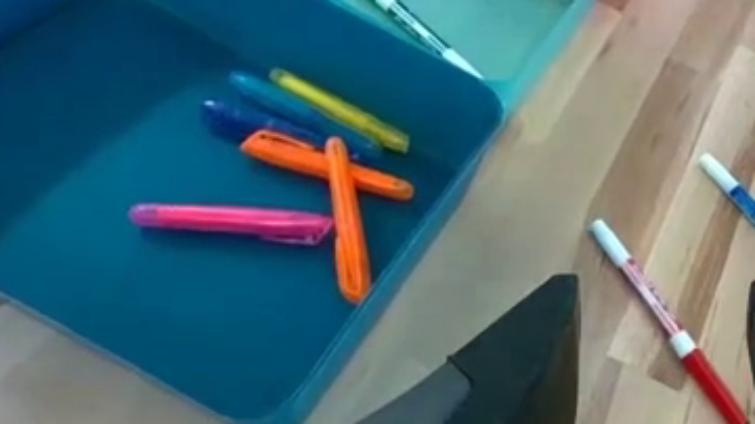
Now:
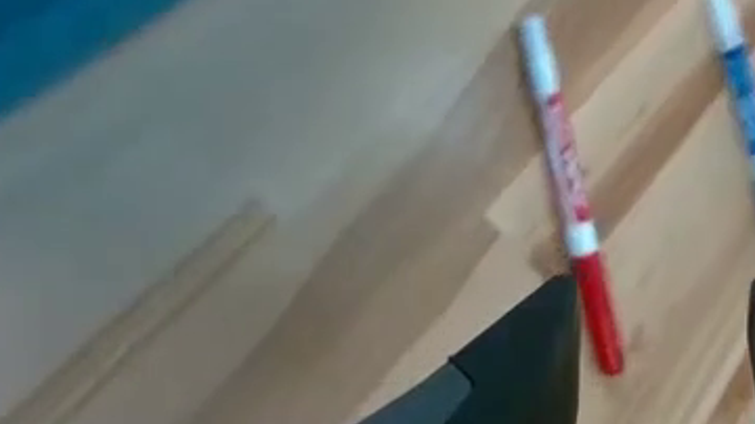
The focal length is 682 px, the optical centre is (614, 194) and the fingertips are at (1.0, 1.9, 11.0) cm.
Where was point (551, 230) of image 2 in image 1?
[659, 345]
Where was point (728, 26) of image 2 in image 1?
[725, 175]
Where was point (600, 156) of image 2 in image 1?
[673, 287]
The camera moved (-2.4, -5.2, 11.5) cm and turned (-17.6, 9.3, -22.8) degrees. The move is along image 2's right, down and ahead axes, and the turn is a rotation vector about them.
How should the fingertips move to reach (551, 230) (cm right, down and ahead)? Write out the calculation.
Same point in image 1: (659, 345)
Lens distortion: small
Corrected for the turn = (659, 345) rotated by (17.6, -9.3, 22.8) degrees = (530, 122)
Disparity in y = 122 - 230 = -108 px
Pixels from centre = 122 - 194 = -72 px
Depth = (focal length · move down - pixels from centre · move ahead) / disparity = (682 · (-5.2) - (-72) · 11.5) / (-108) = (-3546.4 - (-828)) / (-108) = -2718.4 / (-108) = 25.2 cm
Right of the camera = (x - centre x) · depth / focal length = (551 - 614) · 25.2 / 682 = -2.3 cm
Down from the camera = (y - centre y) · depth / focal length = (230 - 194) · 25.2 / 682 = 1.3 cm
Offset = (right, down, depth) - fingertips = (-2.3, 1.3, 25.2) - (1.0, 1.9, 11.0) = (-3.3, -0.6, 14.2) cm
If I closed now, would that point be between the fingertips? no
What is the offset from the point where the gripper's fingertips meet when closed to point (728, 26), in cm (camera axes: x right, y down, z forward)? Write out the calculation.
Same point in image 1: (725, 175)
Lens distortion: small
Corrected for the turn = (725, 175) rotated by (17.6, -9.3, 22.8) degrees = (659, -11)
Disparity in x = 659 - 728 = -69 px
Pixels from centre = 659 - 614 = 45 px
Depth = (focal length · move right - pixels from centre · move ahead) / disparity = (682 · (-2.4) - 45 · 11.5) / (-69) = (-1636.8 - 517.5) / (-69) = -2154.3 / (-69) = 31.2 cm
Right of the camera = (x - centre x) · depth / focal length = (728 - 614) · 31.2 / 682 = 5.2 cm
Down from the camera = (y - centre y) · depth / focal length = (26 - 194) · 31.2 / 682 = -7.7 cm
Offset = (right, down, depth) - fingertips = (5.2, -7.7, 31.2) - (1.0, 1.9, 11.0) = (4.2, -9.6, 20.2) cm
If I closed now, would that point be between the fingertips? no
